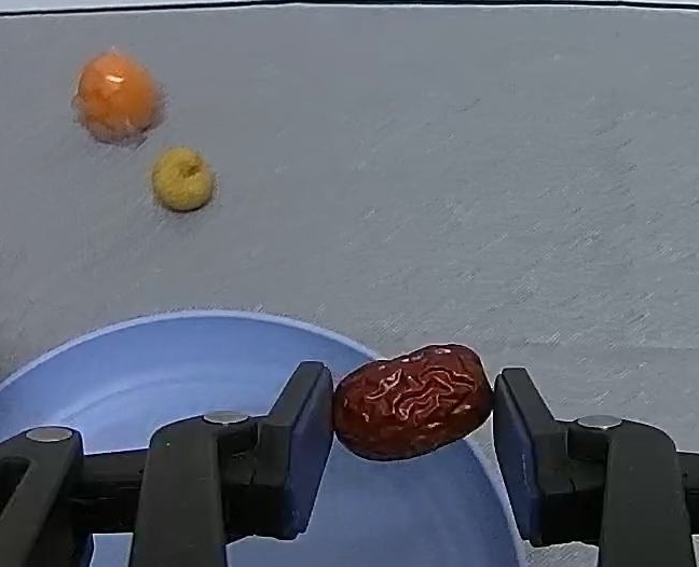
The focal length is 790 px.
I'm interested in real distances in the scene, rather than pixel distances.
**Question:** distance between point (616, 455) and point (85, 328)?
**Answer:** My estimate is 24.1 cm.

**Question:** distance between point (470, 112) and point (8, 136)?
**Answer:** My estimate is 21.9 cm.

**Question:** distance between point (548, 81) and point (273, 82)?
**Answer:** My estimate is 12.4 cm.

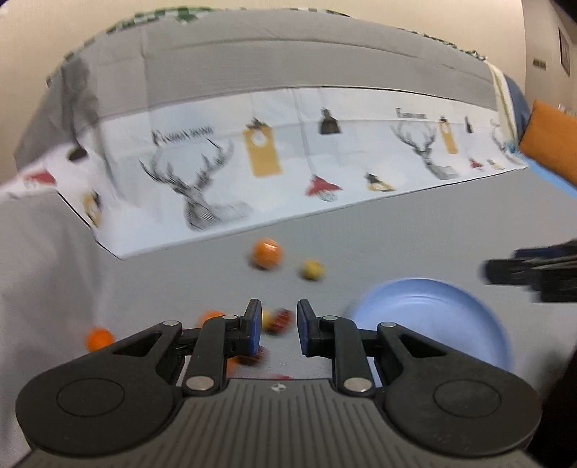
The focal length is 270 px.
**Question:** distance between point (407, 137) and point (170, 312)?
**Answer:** My estimate is 65.5 cm.

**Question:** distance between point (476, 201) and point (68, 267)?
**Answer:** My estimate is 74.3 cm.

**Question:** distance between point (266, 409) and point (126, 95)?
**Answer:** My estimate is 56.5 cm.

